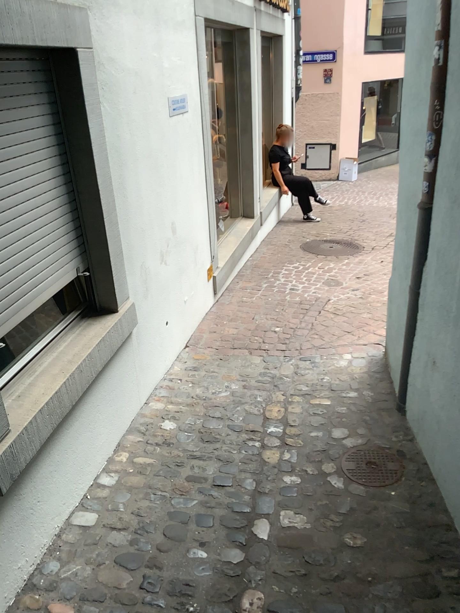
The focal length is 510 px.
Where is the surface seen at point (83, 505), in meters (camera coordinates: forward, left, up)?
(2.15, 0.61, -0.87)

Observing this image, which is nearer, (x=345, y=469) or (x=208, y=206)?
(x=345, y=469)

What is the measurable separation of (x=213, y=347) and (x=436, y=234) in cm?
188

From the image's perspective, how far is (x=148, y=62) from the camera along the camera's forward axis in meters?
2.74

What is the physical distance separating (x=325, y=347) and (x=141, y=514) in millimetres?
1841

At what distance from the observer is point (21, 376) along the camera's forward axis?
195 centimetres

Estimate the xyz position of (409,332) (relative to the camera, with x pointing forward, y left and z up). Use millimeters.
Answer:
(2533, -899, -164)

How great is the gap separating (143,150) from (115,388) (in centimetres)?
126

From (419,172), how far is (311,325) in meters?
1.80

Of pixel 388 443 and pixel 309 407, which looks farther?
pixel 309 407

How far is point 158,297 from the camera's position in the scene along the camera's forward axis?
306 cm

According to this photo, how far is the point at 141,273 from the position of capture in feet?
9.11

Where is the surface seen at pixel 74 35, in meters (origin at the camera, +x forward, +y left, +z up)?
(1.96, 0.60, 1.02)

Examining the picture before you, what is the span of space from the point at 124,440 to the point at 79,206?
46.4 inches

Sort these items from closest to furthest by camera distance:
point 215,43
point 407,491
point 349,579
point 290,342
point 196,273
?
point 349,579 → point 407,491 → point 290,342 → point 196,273 → point 215,43

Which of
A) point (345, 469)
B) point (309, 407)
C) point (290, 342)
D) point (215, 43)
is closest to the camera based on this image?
point (345, 469)

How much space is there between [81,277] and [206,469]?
1.07m

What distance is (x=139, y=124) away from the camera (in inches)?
105

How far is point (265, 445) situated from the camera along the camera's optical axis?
256 cm

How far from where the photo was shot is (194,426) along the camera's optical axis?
8.90ft

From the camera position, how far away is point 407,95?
2387 millimetres

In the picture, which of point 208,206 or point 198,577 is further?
point 208,206

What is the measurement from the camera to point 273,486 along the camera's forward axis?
2.28m
